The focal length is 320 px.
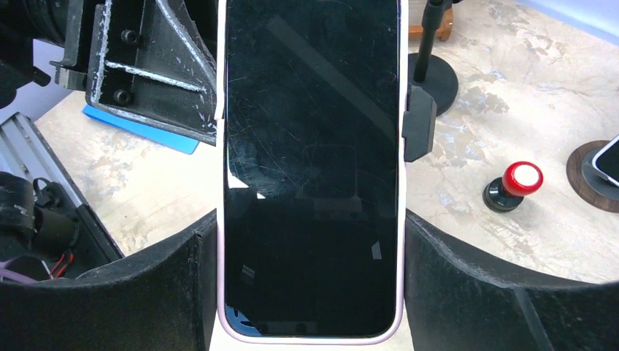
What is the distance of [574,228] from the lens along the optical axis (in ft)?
1.21

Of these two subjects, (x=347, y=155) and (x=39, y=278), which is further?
(x=39, y=278)

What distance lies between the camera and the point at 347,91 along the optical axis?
0.13 m

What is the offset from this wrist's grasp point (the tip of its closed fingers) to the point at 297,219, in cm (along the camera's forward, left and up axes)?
(-2.3, 0.6, 0.0)

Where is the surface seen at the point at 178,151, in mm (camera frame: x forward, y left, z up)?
(496, 215, 46)

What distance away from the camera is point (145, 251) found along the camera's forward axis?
9.4cm

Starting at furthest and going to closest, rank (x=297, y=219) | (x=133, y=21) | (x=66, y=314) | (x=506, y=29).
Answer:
(x=506, y=29)
(x=133, y=21)
(x=297, y=219)
(x=66, y=314)

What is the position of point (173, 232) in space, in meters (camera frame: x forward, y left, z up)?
(0.446, 0.201, -0.072)

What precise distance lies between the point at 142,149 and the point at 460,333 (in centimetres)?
54.1

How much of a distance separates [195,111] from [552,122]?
46.3 cm

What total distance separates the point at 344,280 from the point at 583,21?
1.948 feet

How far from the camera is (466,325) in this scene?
76 millimetres

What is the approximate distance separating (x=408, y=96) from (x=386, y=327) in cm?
9.5

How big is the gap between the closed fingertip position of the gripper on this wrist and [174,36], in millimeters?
108

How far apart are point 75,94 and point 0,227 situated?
1.095ft

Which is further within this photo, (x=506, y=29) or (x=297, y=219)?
(x=506, y=29)

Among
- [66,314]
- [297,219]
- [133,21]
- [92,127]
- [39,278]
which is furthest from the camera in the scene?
[92,127]

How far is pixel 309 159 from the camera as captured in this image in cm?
12.8

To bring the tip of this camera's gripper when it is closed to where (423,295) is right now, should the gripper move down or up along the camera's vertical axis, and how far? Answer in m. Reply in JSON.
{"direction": "down", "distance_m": 0.023}

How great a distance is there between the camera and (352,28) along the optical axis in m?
0.13

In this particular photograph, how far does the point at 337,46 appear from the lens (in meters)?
0.13

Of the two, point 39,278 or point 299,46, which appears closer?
point 299,46

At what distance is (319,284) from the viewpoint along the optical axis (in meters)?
0.12

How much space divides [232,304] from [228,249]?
2.1 centimetres

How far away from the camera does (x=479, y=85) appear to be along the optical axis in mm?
458

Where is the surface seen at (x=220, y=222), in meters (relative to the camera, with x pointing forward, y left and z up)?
(0.124, 0.037, -0.016)

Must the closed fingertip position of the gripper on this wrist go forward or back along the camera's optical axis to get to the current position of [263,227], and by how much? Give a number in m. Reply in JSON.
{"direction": "back", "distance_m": 0.024}
